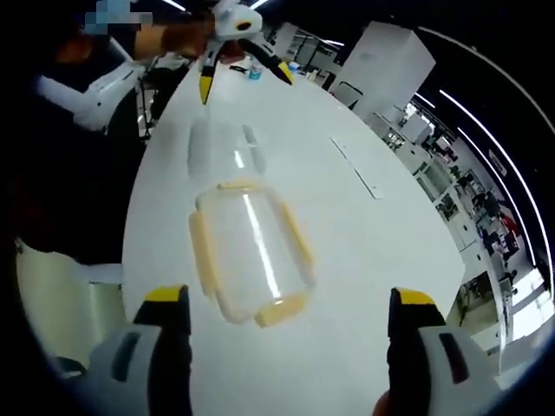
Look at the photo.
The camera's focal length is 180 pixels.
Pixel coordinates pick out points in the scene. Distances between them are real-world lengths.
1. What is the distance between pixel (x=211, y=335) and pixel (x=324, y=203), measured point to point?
About 0.313 m.
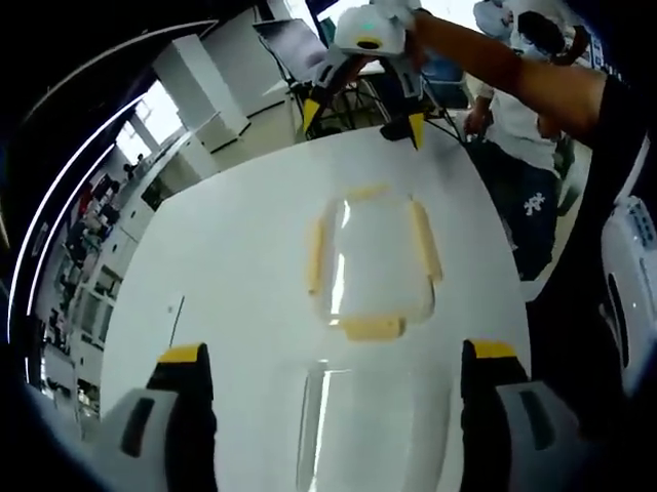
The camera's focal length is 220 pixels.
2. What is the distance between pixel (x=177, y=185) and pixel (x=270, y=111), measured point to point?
About 2.444 m.
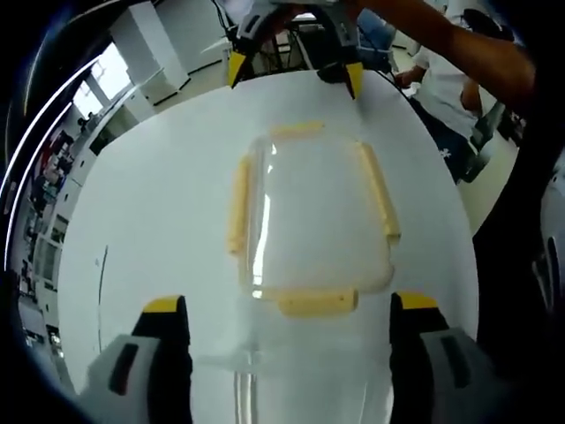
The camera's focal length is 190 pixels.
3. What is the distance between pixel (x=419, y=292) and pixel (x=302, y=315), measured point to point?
About 0.109 m.
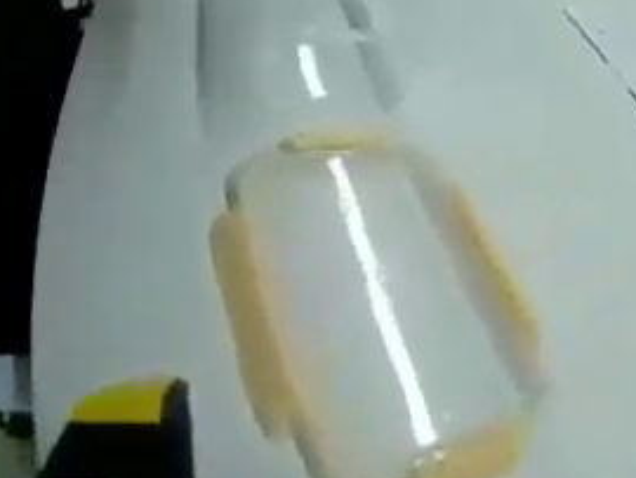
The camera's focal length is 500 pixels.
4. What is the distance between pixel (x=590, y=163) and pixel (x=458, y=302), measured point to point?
About 0.206 m.
